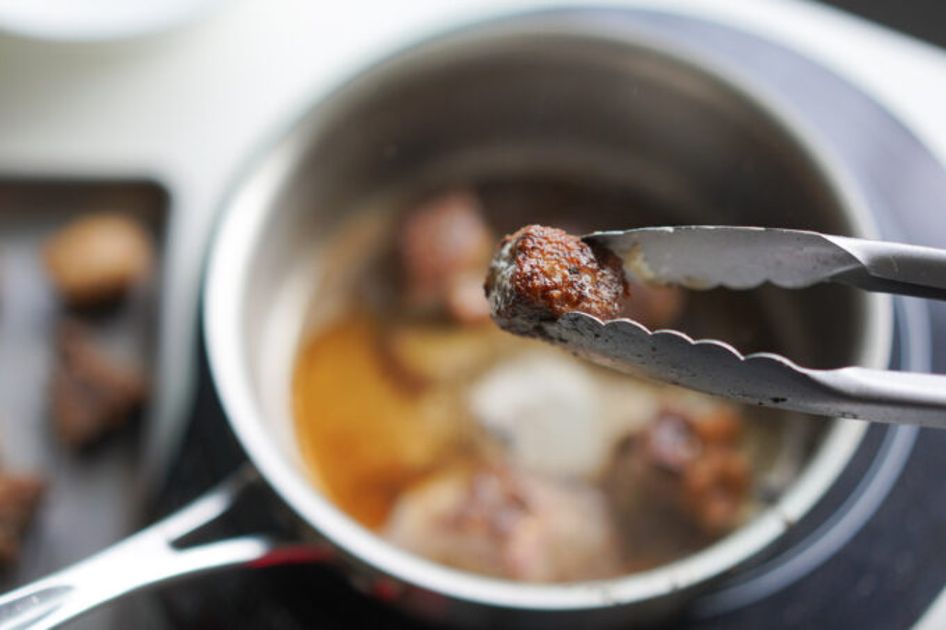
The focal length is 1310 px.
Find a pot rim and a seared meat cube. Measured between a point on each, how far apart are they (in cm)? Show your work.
Pot rim: pixel (448, 579), depth: about 29.3 cm
Seared meat cube: pixel (508, 526), depth: about 33.5 cm
Difference across the image: about 1.5 cm
Depth difference = 33.5 - 29.3 = 4.2 cm
Distance = sqrt(difference across the image^2 + depth difference^2) = sqrt(1.5^2 + 4.2^2) = 4.5 cm
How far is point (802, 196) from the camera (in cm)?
34.4
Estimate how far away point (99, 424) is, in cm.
37.9
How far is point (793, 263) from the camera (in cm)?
26.2
